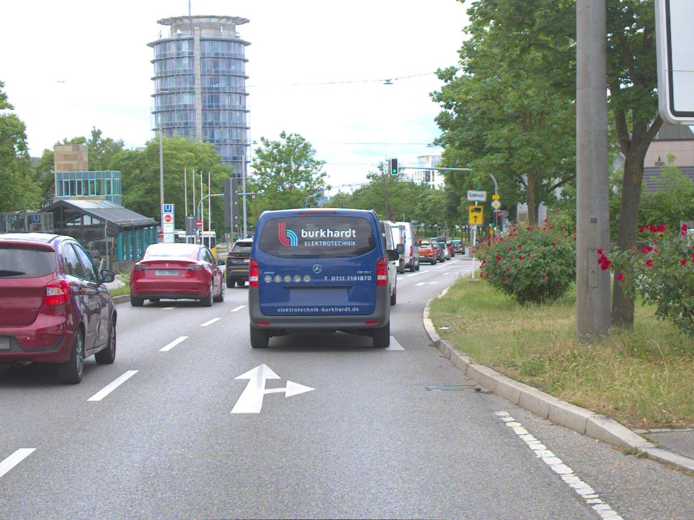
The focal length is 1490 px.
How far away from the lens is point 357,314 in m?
18.9

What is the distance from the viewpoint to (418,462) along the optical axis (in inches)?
394

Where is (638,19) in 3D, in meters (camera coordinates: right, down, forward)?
(3.32, -2.73, 17.00)

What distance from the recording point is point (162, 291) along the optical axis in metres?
32.6

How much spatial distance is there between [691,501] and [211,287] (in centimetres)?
2478

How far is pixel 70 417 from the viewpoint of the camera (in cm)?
1219

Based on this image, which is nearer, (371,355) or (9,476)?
(9,476)

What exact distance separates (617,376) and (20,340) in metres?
5.48

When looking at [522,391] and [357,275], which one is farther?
[357,275]

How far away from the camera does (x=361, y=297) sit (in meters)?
18.9

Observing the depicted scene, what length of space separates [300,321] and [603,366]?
20.1ft

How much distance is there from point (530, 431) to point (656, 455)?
1.70m

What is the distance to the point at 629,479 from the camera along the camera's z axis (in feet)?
29.9

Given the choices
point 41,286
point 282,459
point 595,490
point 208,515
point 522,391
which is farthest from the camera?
point 41,286

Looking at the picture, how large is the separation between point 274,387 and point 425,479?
5.60m

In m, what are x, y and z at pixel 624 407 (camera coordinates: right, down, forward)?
(2.11, 1.12, 11.37)

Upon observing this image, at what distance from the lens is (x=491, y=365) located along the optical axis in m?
15.7

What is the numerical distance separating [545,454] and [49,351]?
5590 millimetres

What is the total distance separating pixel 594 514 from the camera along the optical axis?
8.15m

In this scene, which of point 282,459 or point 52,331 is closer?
point 282,459

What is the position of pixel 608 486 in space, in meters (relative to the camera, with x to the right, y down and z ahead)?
(1.56, 1.35, 8.92)

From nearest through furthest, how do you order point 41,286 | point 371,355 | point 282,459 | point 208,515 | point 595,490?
point 208,515 < point 595,490 < point 282,459 < point 41,286 < point 371,355

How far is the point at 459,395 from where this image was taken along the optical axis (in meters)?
13.8
